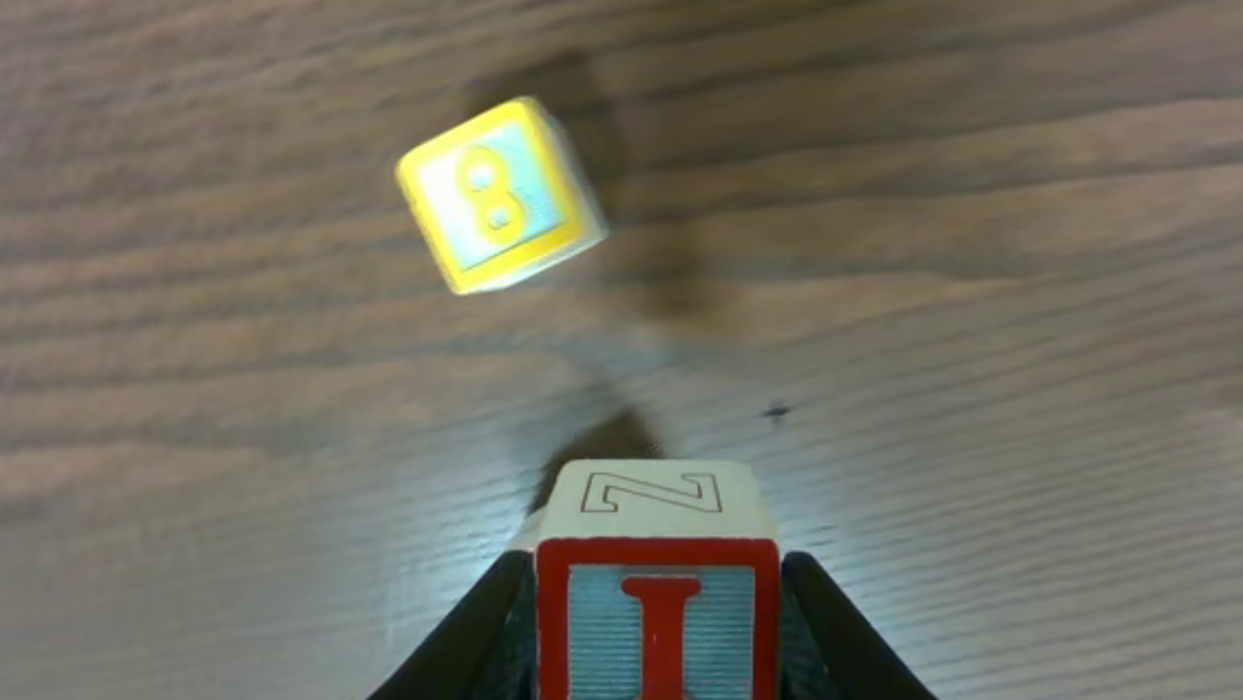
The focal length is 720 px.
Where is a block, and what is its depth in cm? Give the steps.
Pixel: (504, 210)
Edges: (464, 125), (535, 272)
Size in pixels = sqrt((535 - 464)^2 + (272 - 125)^2) = 163 px
True size ≈ 3.2 cm
Depth = focal length * true size / size in pixels = 720 * 3.2 / 163 = 14.1 cm
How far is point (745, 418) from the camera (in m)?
0.173
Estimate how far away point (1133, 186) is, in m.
0.162
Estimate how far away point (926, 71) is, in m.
0.162
